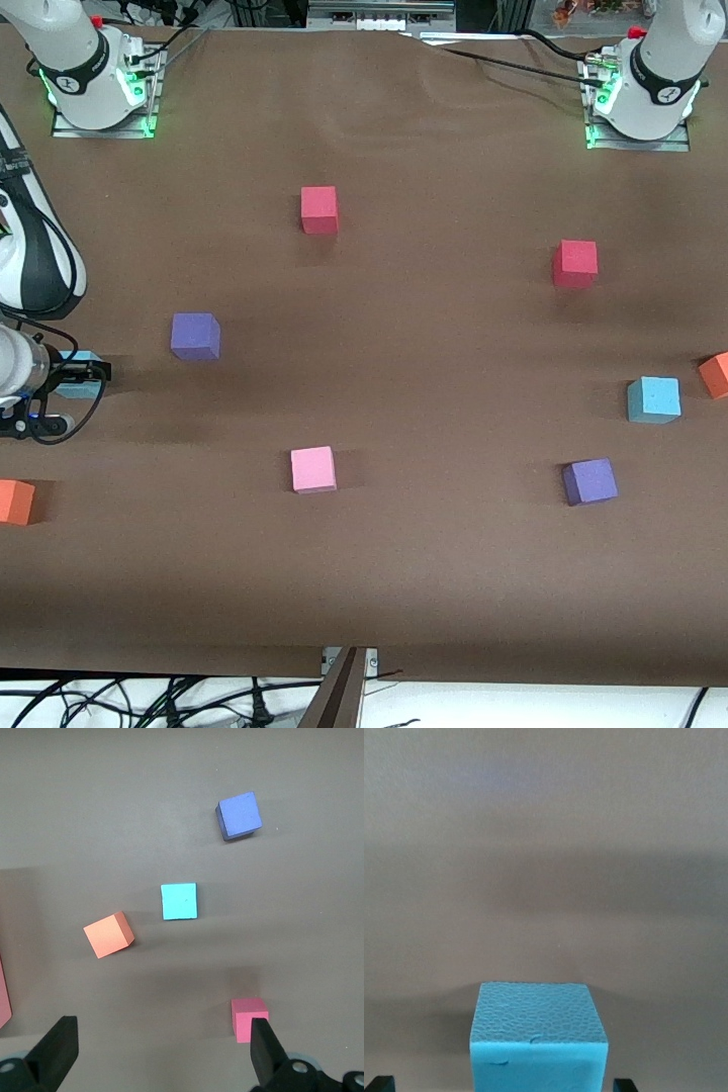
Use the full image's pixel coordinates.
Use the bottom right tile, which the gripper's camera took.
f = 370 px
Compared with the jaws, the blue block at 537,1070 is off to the right.
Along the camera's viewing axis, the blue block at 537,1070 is 15.8 centimetres out.
